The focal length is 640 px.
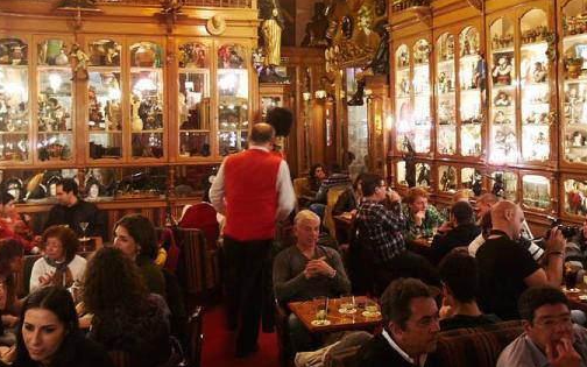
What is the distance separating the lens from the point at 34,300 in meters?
2.56

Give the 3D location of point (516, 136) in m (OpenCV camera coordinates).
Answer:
(2.47, -0.52, 7.06)

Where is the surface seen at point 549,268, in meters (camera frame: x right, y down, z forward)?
(1.85, 0.61, 4.66)

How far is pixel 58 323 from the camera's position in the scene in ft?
8.39

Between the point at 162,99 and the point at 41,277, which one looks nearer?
the point at 41,277

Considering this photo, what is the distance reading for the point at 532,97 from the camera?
6.84m

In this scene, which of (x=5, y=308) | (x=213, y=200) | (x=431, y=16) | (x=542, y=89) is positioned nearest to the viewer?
(x=5, y=308)

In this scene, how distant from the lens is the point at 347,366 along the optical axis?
9.33ft

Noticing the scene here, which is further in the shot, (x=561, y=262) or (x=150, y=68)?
(x=150, y=68)

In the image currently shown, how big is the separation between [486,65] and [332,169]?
6351 millimetres

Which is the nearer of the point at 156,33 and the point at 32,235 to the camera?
the point at 32,235

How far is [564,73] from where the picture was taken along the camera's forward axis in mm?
6308

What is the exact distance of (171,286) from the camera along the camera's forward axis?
4.35 m

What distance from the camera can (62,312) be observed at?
2.57m

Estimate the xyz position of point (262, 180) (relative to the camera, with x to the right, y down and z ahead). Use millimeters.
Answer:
(-264, -36, 5430)

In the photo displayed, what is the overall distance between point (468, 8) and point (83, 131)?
5.73m

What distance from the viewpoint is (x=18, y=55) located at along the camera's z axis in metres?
9.15

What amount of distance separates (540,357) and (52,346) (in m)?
2.01

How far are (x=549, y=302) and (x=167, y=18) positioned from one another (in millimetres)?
8048

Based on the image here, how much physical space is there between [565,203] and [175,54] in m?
6.05

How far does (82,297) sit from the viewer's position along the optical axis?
134 inches

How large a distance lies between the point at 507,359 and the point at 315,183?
9640 millimetres

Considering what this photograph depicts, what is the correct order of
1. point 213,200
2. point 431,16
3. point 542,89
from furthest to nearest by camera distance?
point 431,16 → point 542,89 → point 213,200
